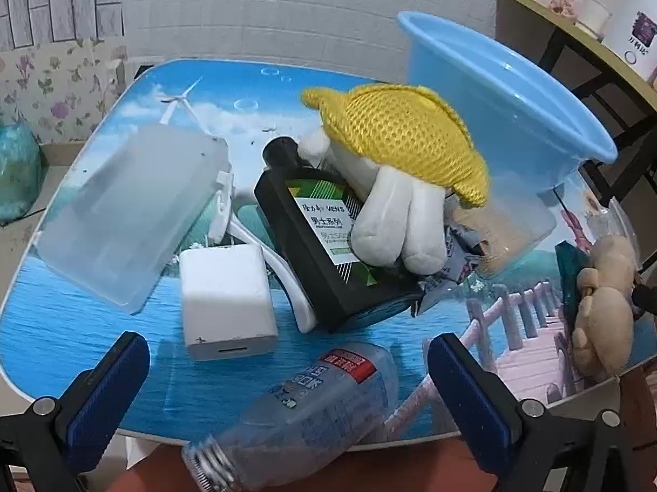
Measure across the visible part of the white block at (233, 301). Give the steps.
Actual size ≈ 3.7 cm
Endpoints: (181, 306), (270, 298)
Size in the image = √((270 − 181)² + (306 − 298)²) = 89 px
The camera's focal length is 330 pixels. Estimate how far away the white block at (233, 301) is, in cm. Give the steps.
Depth = focal length × actual size / size in the image = 330 × 3.7 / 89 = 13.7 cm
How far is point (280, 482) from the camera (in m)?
0.094
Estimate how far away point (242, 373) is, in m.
0.139
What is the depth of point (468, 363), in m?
0.083
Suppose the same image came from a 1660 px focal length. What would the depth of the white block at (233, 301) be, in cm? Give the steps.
Depth = focal length × actual size / size in the image = 1660 × 3.7 / 89 = 69.0 cm
